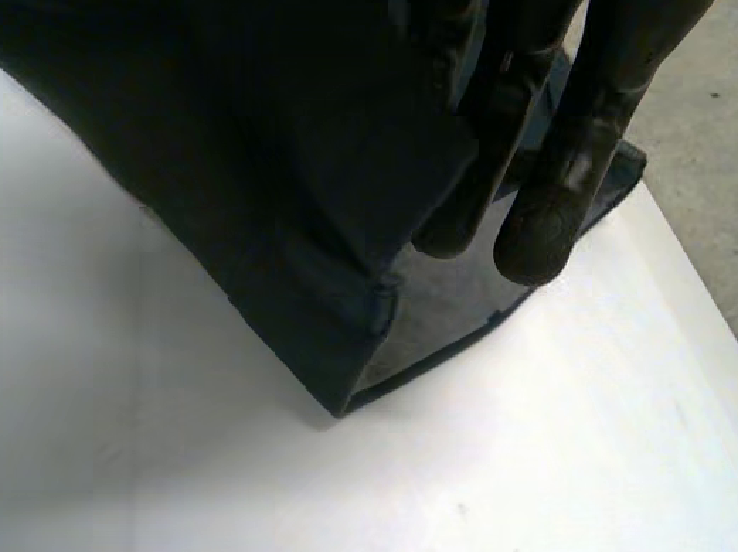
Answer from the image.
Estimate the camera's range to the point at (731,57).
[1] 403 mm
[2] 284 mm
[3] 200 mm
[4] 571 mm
[4]

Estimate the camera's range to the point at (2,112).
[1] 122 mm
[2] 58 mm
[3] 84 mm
[1]

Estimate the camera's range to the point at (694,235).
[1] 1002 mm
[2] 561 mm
[2]

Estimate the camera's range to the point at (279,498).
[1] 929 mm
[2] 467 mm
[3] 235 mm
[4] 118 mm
[4]

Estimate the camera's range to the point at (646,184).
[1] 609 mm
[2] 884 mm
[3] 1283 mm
[1]

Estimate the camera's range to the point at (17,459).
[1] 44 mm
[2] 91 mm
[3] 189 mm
[2]

